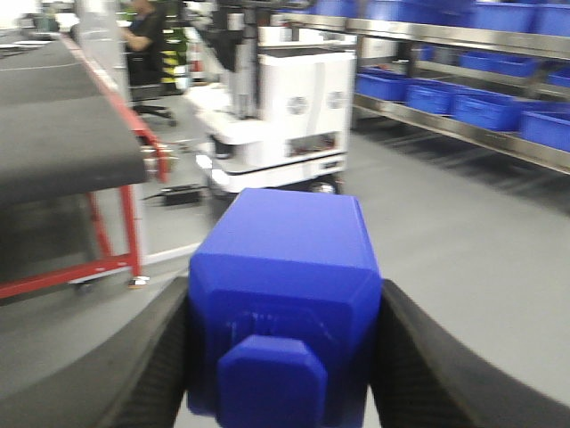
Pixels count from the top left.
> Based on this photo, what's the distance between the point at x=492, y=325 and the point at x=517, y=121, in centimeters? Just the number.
147.5
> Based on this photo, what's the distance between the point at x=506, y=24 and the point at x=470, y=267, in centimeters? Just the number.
140.3
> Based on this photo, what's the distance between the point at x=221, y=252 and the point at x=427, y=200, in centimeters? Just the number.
264.3
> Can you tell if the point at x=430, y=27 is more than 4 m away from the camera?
no
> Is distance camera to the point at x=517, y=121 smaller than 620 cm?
yes
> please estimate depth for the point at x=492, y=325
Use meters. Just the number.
1.608
